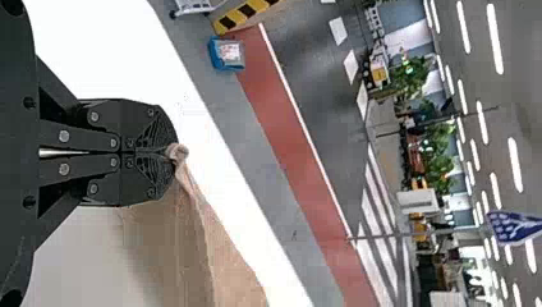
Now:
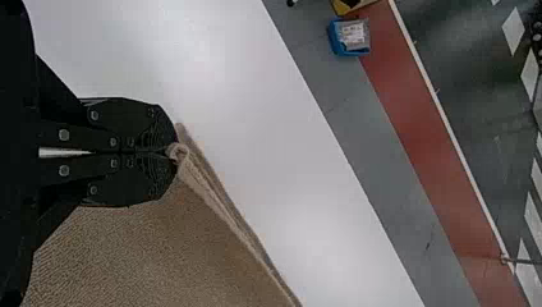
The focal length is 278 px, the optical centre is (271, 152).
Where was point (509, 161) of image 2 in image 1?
[350, 164]
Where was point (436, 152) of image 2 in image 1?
[299, 156]
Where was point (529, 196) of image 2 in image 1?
[365, 191]
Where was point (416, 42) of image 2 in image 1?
[282, 66]
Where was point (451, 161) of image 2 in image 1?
[310, 164]
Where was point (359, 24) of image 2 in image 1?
[236, 44]
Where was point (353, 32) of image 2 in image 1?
[230, 50]
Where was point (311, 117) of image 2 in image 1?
[195, 100]
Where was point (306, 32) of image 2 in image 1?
[188, 44]
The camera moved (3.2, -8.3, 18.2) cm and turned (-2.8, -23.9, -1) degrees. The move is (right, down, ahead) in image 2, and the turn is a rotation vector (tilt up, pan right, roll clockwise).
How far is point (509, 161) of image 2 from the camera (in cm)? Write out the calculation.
In image 1: (350, 164)
Lens distortion: small
Without the rotation = (350, 164) rotated by (2.8, 23.9, 1) degrees = (502, 154)
Shift in x = 502 - 509 = -7 px, too small to triangulate
Estimated depth ≈ 363.0 cm
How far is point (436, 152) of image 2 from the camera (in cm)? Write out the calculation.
In image 1: (299, 156)
Lens distortion: small
Without the rotation = (299, 156) rotated by (2.8, 23.9, 1) degrees = (429, 143)
Shift in y = 143 - 152 = -9 px, too small to triangulate
Estimated depth ≈ 239.0 cm
